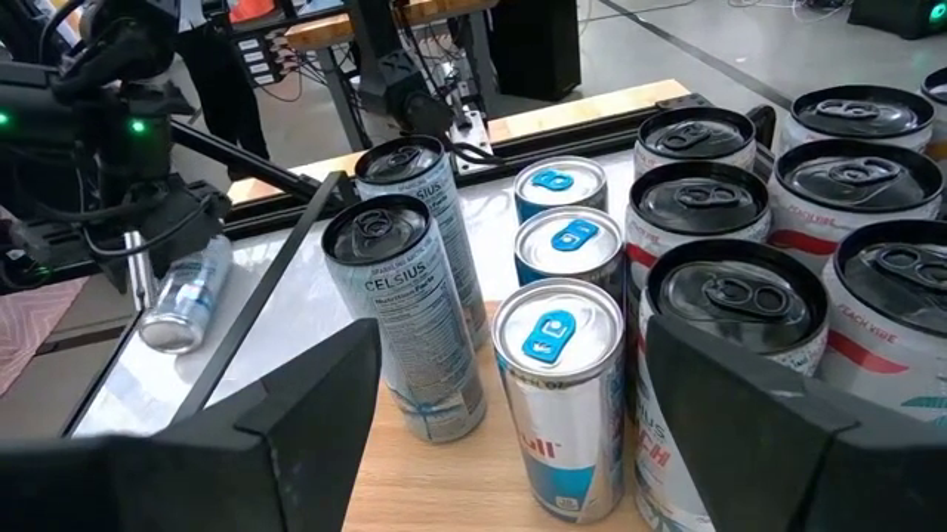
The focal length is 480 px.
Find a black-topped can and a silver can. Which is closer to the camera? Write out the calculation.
Black-topped can: at (691, 133), depth ≈ 25.4 cm
Silver can: at (557, 322), depth ≈ 19.6 cm
Comparison: 19.6 < 25.4
Answer: silver can
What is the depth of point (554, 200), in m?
0.265
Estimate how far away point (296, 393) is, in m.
0.069
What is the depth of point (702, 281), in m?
0.169
